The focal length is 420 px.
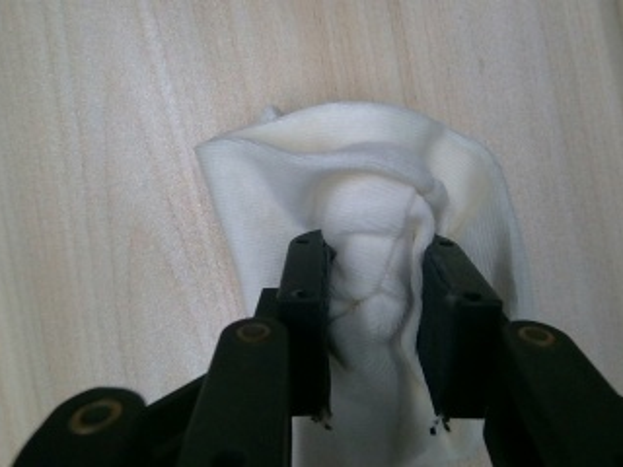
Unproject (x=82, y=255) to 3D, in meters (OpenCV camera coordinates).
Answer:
(-0.065, 0.006, 0.123)

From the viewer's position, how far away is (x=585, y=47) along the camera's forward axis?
0.11 meters

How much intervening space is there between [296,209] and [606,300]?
3.53 inches

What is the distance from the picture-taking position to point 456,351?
7.0 centimetres

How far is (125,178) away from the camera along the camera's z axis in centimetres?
12.1

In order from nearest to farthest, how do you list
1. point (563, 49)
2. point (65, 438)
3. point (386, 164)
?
point (65, 438) → point (386, 164) → point (563, 49)

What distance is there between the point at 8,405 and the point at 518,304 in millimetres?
144

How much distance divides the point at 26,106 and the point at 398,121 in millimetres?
105

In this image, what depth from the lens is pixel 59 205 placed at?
123mm

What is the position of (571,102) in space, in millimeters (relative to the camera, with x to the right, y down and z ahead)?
(70, -36, 111)

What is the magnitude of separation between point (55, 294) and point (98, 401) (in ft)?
0.26

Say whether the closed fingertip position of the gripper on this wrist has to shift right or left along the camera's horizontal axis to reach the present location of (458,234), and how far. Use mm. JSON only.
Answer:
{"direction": "right", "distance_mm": 18}

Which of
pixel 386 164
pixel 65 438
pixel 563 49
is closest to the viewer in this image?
pixel 65 438

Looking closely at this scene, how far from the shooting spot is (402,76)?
4.51 inches

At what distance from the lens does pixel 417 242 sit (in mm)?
89

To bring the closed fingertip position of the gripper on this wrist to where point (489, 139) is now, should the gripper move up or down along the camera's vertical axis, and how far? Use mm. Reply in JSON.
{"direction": "up", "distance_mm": 32}

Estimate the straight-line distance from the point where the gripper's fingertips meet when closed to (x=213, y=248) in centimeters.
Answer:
4.2

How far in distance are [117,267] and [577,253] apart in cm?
12.8

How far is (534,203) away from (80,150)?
127mm

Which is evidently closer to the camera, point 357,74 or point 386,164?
point 386,164

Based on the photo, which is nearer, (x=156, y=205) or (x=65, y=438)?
(x=65, y=438)

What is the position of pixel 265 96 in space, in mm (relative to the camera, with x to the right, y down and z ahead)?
(-13, -38, 118)

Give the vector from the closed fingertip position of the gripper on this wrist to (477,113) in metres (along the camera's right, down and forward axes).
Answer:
(0.032, -0.039, 0.001)

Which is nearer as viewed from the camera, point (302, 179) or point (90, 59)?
point (302, 179)

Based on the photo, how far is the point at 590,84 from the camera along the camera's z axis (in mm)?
111

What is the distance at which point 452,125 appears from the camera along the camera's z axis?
10.8cm

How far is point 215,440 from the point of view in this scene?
0.160 feet
